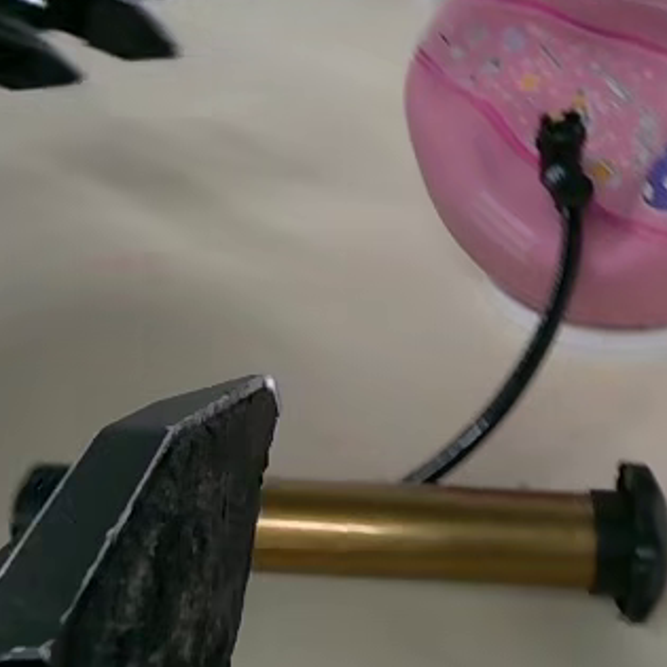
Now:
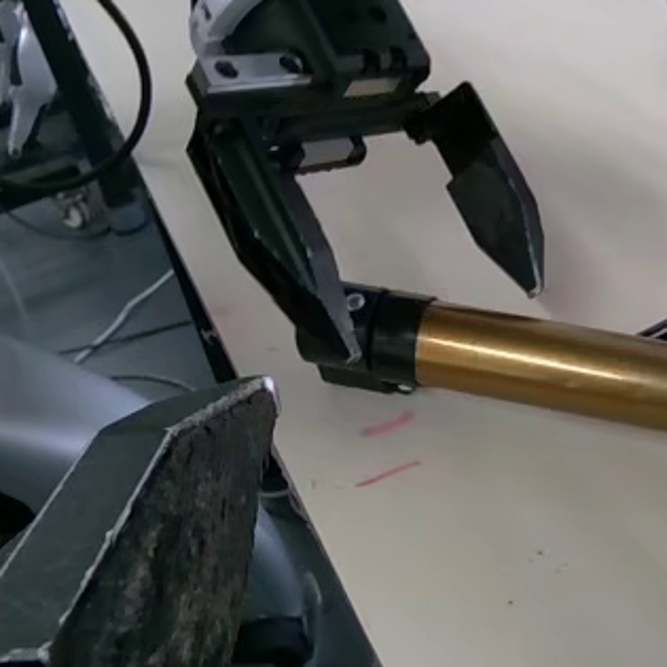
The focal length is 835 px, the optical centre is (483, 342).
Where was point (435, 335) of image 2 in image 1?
hidden
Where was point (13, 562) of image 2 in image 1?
on the gripper
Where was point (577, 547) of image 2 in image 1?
out of view
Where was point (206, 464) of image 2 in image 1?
on the gripper
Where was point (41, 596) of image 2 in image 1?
on the gripper
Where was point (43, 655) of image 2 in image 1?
on the gripper
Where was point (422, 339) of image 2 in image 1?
hidden
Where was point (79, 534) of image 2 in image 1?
on the gripper
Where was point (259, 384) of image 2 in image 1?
on the gripper
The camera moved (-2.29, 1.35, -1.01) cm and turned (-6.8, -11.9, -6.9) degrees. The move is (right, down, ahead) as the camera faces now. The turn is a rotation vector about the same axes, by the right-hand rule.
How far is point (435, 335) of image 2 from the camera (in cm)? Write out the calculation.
Match in image 1: hidden, so can't triangulate
Estimated depth ~ 26.6 cm
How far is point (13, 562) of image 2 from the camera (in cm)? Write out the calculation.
Match in image 1: it moves with the camera, so can't triangulate
Estimated depth ~ 6.1 cm
